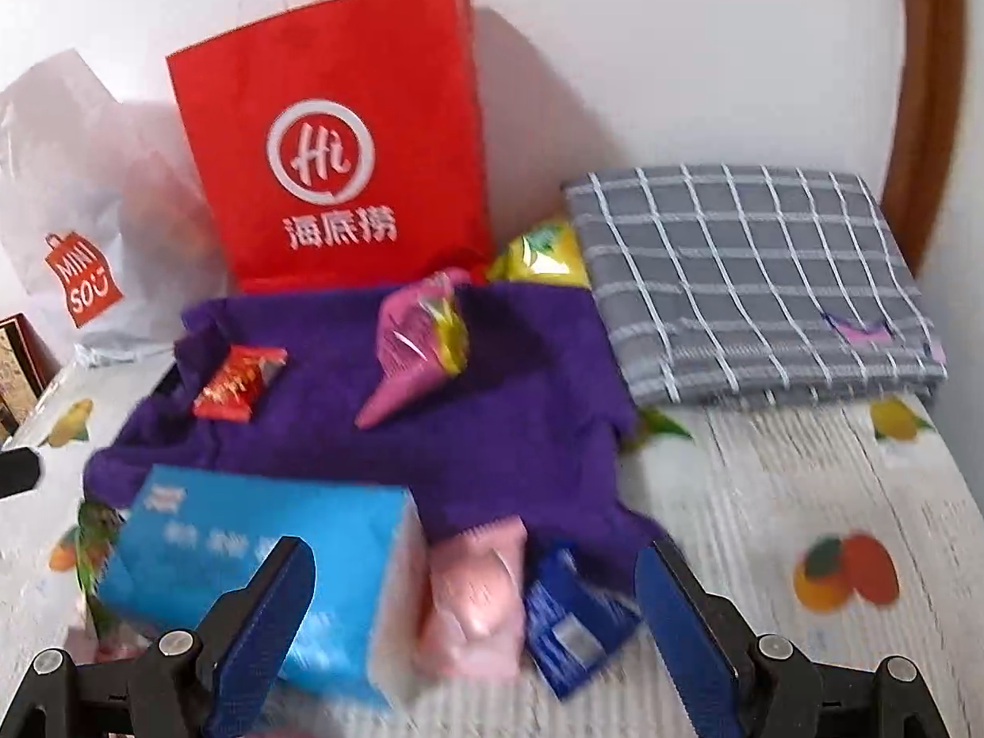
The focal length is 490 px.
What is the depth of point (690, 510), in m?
0.26
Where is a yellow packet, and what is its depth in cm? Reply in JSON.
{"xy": [545, 257], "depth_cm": 38.0}
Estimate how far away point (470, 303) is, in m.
0.38
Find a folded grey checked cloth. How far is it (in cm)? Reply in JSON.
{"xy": [751, 281], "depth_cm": 34.2}
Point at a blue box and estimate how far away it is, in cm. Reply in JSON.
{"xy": [343, 583], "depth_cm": 18.0}
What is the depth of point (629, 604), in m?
0.22
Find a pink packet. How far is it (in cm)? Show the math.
Position in the image: (477, 598)
Opposite edges: (429, 597), (523, 599)
Size in the image = sqrt((523 - 429)^2 + (599 - 597)^2) = 94 px
Physical size ≈ 4.3 cm
Depth = focal length * physical size / size in the image = 490 * 4.3 / 94 = 22.4 cm
